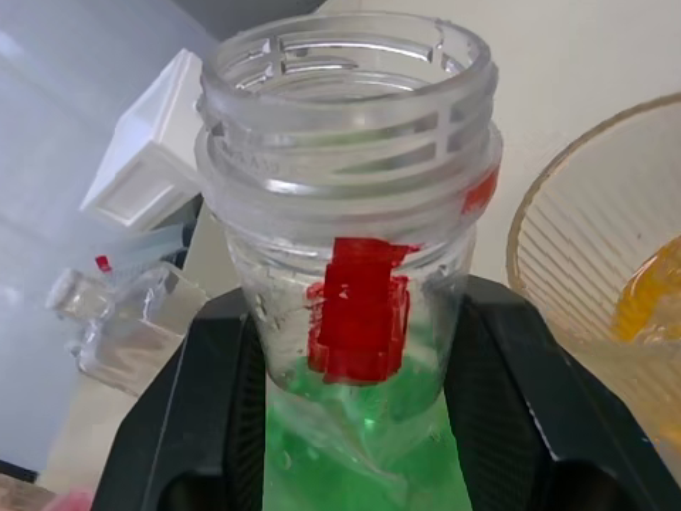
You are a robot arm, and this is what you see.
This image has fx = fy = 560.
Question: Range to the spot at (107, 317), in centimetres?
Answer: Approx. 32.5 centimetres.

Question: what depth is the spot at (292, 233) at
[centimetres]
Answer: Approx. 6.3 centimetres.

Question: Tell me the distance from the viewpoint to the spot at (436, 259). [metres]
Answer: Approx. 0.069 metres.

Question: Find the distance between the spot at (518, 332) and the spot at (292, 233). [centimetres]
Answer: Approx. 3.2 centimetres.

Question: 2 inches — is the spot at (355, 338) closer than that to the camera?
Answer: No.

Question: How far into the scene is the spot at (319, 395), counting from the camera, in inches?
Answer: Approx. 3.1 inches.

